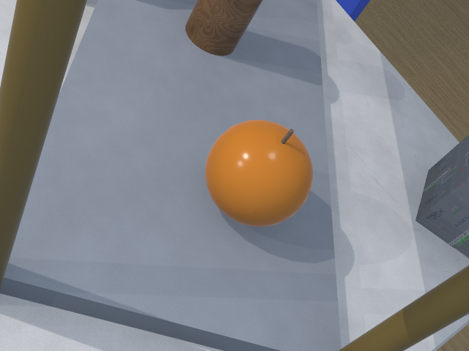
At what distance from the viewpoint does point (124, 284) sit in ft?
0.922

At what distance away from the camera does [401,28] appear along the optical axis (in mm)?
2916

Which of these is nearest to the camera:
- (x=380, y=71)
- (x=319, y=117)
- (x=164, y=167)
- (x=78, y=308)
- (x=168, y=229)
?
(x=78, y=308)

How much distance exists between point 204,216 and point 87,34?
15.5 centimetres

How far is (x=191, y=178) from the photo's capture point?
1.127 feet

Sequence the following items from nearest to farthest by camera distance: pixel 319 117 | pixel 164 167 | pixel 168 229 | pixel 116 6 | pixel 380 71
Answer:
pixel 168 229 < pixel 164 167 < pixel 116 6 < pixel 319 117 < pixel 380 71

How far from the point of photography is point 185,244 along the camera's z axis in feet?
1.023

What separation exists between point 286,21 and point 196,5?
11.9cm

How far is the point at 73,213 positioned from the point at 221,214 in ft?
0.290

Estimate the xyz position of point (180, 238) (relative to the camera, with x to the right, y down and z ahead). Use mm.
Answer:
(-30, 35, 313)

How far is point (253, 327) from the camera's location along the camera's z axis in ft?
0.980

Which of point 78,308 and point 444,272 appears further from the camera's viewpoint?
point 444,272

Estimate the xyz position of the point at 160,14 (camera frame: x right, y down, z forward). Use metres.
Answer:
(-0.057, -0.125, 0.431)

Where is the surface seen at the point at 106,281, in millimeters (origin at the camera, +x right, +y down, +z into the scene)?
(-64, 53, 278)

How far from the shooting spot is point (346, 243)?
0.393 meters

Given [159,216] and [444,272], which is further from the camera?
[444,272]

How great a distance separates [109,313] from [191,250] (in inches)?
2.27

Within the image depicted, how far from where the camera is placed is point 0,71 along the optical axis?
0.350 m

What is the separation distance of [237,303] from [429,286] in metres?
0.173

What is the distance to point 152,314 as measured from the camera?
278 mm

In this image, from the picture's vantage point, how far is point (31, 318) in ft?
0.879

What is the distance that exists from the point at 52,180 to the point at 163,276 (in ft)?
0.258

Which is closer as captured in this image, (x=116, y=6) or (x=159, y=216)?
(x=159, y=216)
